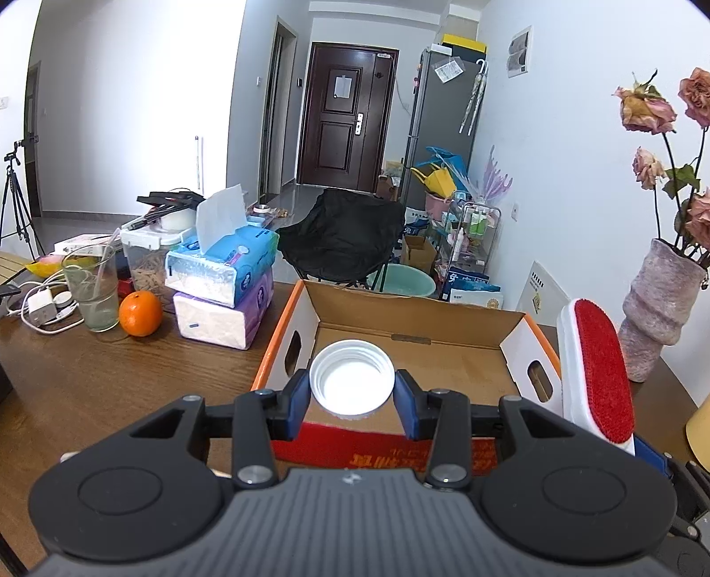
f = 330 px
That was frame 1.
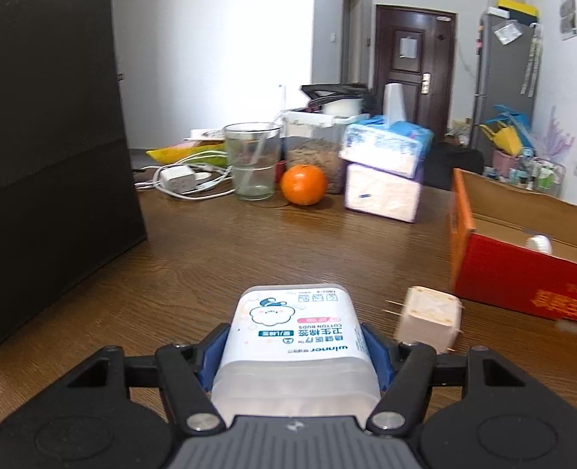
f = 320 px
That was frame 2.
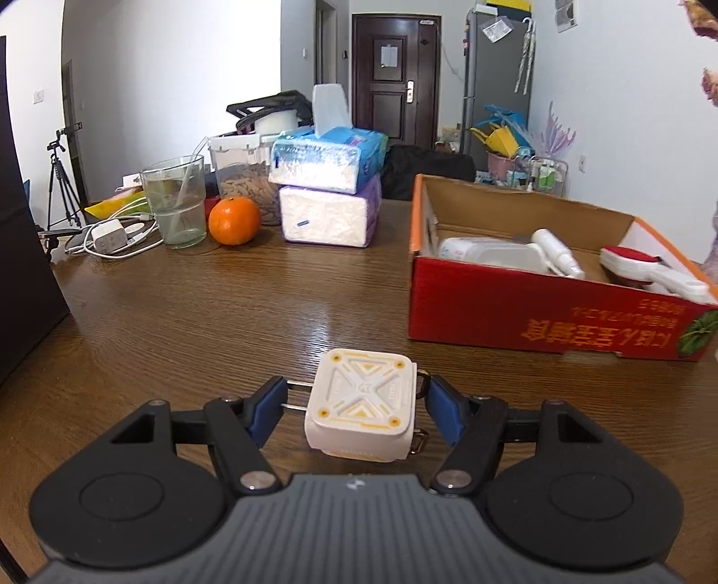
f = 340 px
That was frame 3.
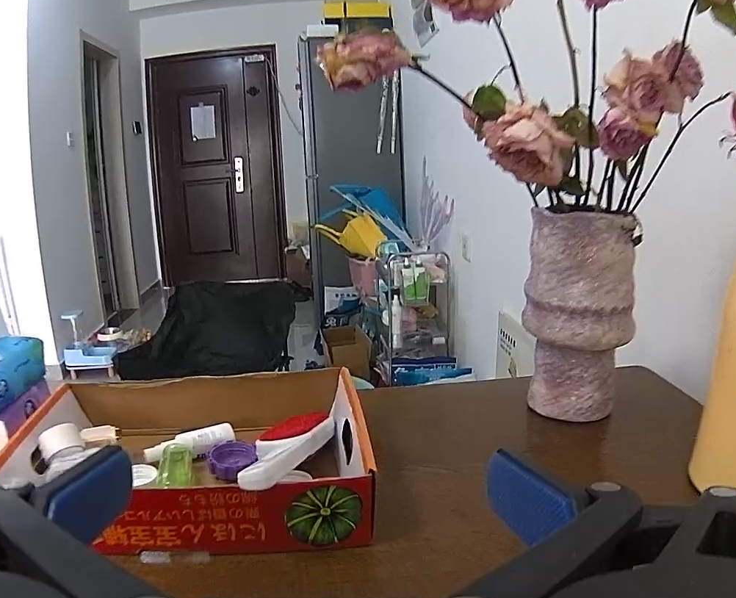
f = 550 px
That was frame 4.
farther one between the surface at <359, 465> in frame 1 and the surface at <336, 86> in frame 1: The surface at <336, 86> in frame 1
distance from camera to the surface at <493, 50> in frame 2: 2.01 m
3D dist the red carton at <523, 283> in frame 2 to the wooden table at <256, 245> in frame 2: 0.28 m
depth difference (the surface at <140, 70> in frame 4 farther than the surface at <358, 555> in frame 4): 3.88 m
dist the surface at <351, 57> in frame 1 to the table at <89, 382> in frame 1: 4.68 m
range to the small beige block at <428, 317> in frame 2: 0.21 m
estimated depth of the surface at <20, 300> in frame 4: 2.53 m
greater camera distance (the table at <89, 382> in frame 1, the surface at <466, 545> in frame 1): The table at <89, 382> in frame 1
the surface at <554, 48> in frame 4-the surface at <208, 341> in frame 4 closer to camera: The surface at <554, 48> in frame 4
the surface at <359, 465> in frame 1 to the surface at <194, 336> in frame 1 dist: 0.27 m
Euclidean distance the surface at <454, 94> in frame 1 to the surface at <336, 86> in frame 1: 2.15 m
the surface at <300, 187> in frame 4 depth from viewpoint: 4.73 m
